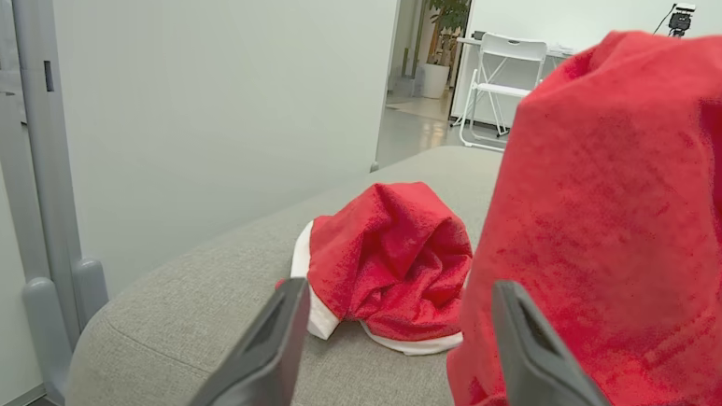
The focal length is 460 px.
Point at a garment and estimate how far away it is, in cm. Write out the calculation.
Position in the image: (380, 257)
Opposite edges: (372, 338), (390, 183)
Size in pixels = sqrt((390 - 372)^2 + (338 - 183)^2) = 156 px
True size: about 11.8 cm
Distance from the camera = focal length * true size / size in pixels = 460 * 11.8 / 156 = 34.8 cm
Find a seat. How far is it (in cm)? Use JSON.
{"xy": [509, 49], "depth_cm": 332.8}
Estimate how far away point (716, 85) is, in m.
0.14
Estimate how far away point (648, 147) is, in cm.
13.9
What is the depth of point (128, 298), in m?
0.41
